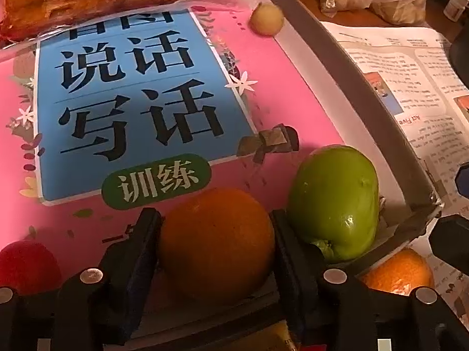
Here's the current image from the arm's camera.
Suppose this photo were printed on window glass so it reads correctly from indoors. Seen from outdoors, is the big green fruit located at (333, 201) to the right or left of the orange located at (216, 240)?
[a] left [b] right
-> [a] left
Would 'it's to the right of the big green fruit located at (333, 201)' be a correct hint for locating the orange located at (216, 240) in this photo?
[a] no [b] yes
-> [a] no
